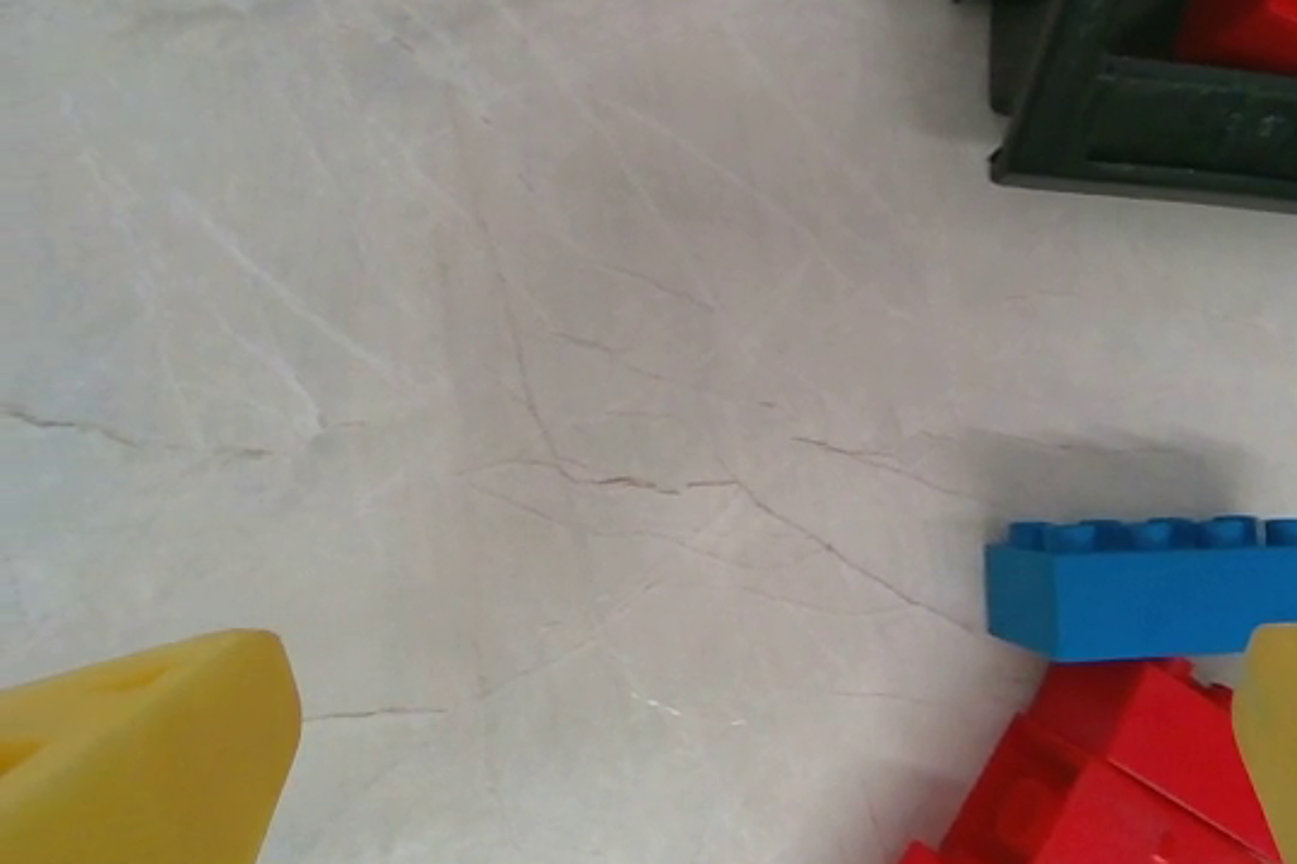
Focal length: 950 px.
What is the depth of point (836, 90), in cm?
21.3
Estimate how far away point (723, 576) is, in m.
0.19
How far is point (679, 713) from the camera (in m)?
0.19
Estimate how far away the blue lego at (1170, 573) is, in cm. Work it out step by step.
Real size ≈ 2.5 cm
Edge pixels: (1169, 518), (1173, 655)
Size in pixels = √((1173 − 1169)² + (655 − 518)²) = 137 px
Depth = focal length × real size / size in pixels = 950 × 2.5 / 137 = 17.3 cm
